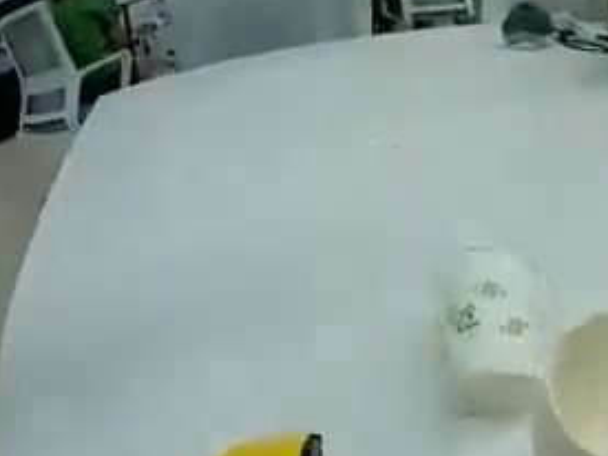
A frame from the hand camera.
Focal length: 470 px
The camera is separated from the point at [494, 262] by 25.7 cm.
Looking at the point at [226, 375] and the point at [332, 36], the one further back is the point at [332, 36].
The point at [337, 377] appears at a camera distance of 29.6 cm.
The point at [295, 136] has a depth from the camera of 60.8 cm.
Measured from the camera, the point at [348, 25] is 105.2 cm away.
The point at [403, 204] lies at roughly 44.1 cm from the camera.
